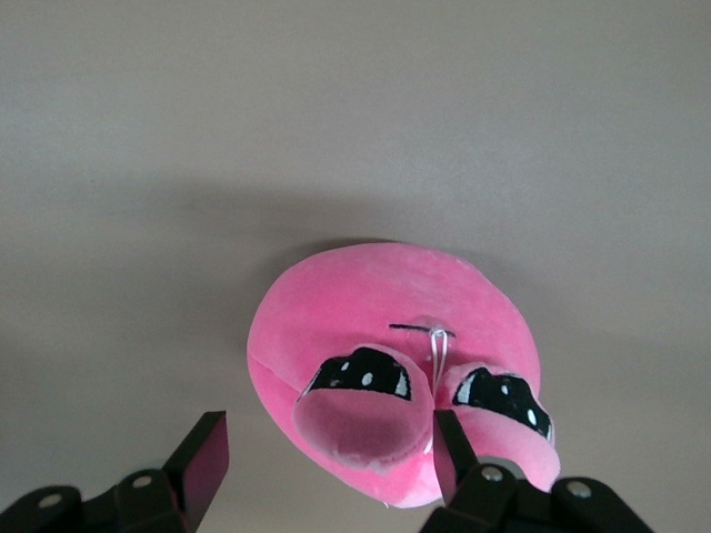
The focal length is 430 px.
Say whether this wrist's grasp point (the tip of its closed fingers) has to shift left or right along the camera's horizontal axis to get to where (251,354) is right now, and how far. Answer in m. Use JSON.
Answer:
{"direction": "left", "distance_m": 0.055}

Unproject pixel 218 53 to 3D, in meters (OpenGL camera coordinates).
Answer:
(-0.103, 0.158, -0.314)

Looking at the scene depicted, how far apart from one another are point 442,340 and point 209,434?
0.121 m

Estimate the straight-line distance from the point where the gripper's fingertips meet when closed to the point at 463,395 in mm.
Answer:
60

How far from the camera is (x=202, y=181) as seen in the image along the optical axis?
1.084ft

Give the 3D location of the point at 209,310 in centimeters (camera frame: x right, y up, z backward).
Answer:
(-12.1, -3.4, -34.9)

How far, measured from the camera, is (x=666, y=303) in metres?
0.336

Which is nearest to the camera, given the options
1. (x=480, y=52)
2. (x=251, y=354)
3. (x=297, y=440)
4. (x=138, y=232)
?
(x=297, y=440)

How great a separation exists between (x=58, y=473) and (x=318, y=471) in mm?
232

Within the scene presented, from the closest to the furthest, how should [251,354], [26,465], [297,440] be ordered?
[297,440] → [251,354] → [26,465]

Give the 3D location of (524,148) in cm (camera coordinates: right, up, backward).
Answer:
(12.4, 8.9, -31.9)

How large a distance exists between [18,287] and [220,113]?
0.222 metres

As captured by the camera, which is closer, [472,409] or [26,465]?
[472,409]

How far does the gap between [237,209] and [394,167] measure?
0.412 ft

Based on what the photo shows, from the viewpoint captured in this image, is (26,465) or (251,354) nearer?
(251,354)

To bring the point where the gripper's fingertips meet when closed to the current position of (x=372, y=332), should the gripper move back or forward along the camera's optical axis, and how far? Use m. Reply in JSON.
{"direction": "forward", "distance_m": 0.054}

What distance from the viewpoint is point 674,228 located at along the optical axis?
0.325 meters

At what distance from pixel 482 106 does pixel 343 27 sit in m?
0.116

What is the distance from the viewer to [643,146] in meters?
0.316

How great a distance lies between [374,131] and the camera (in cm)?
32.0

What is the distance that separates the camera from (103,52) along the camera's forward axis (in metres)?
0.316

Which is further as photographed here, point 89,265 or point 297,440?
point 89,265

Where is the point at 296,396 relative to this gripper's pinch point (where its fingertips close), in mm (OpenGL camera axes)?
(-22, -9, -66)

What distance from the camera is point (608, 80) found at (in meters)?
0.308

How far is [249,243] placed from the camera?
338mm

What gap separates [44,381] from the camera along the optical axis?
14.34 inches

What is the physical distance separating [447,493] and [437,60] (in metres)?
0.286
